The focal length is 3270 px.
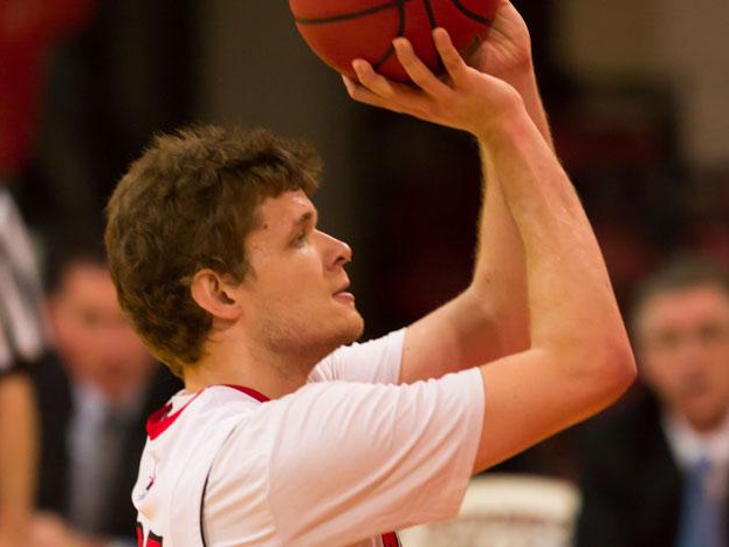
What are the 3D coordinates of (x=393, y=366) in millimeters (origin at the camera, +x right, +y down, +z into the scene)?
(60, 190, 6726)

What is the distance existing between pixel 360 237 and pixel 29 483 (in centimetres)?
763

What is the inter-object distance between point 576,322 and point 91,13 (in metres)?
13.9

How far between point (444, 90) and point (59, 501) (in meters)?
8.05

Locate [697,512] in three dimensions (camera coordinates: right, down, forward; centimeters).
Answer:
(122, 88, 1199)

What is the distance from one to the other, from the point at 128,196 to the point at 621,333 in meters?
1.05

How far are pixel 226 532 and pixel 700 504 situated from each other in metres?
6.41

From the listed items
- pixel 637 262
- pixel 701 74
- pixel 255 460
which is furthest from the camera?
pixel 701 74

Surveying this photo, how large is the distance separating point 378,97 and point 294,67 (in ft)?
44.9

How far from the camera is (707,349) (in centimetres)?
1219

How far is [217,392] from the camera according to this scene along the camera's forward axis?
6063 mm

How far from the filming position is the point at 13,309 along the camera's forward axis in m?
12.6

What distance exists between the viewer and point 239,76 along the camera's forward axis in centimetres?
1975

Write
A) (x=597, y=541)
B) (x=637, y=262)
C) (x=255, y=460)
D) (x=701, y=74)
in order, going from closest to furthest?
(x=255, y=460) < (x=597, y=541) < (x=637, y=262) < (x=701, y=74)

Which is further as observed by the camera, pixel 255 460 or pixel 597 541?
pixel 597 541

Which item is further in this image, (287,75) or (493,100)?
(287,75)

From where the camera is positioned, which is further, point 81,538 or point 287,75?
point 287,75

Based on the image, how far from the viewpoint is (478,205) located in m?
19.5

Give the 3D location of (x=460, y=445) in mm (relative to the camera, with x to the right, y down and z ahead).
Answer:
(165, 297, 5632)

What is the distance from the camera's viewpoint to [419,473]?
5.65 metres

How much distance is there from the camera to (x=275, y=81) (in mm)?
19642

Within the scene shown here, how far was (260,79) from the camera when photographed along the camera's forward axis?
1967 cm

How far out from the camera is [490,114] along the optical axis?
5.78 metres
